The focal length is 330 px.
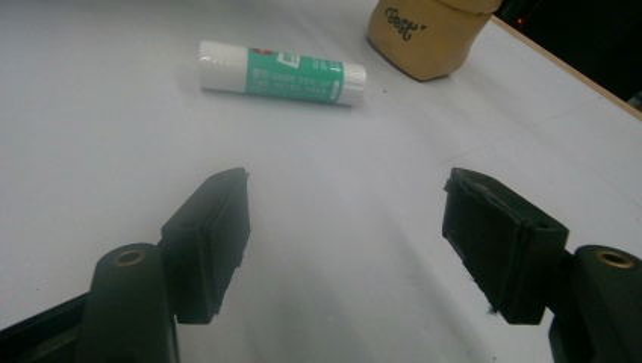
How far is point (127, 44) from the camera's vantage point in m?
0.201

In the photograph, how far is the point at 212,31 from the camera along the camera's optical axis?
0.772ft

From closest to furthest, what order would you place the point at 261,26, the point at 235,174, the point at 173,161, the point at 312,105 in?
1. the point at 235,174
2. the point at 173,161
3. the point at 312,105
4. the point at 261,26

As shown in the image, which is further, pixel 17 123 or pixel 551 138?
pixel 551 138

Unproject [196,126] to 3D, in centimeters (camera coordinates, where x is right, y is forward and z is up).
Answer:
(-6.5, 17.2, 2.9)

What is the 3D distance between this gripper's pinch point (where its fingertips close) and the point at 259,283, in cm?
4.8

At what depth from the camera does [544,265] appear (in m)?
0.070

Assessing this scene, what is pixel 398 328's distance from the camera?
0.426 ft

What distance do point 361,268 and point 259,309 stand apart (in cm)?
4.7

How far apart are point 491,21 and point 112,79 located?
1.411 ft

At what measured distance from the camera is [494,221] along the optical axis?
80mm

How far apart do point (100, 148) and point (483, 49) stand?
0.360 metres

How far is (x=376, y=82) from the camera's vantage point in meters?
0.245

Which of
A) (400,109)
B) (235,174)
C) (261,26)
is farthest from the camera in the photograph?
(261,26)

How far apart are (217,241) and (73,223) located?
0.086 m

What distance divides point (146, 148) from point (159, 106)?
32 millimetres

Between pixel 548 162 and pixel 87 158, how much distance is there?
283mm

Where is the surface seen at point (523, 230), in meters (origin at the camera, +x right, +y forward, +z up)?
(0.044, 0.071, -0.010)

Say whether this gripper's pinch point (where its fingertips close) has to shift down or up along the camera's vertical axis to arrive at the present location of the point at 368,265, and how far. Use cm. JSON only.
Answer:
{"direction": "down", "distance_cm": 2.8}

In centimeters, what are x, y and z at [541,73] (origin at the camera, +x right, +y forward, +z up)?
(23.3, 34.2, 11.5)

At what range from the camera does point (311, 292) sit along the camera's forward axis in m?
0.131

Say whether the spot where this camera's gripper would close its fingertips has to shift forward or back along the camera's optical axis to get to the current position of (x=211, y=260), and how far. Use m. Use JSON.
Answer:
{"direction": "back", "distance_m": 0.039}

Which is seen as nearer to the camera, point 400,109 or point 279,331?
point 279,331

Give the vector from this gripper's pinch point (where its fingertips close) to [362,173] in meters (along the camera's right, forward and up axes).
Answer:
(0.015, 0.068, 0.013)

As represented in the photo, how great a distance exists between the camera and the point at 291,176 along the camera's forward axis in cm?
16.6

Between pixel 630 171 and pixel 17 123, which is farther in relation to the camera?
pixel 630 171

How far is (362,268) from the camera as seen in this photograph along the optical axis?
0.143 meters
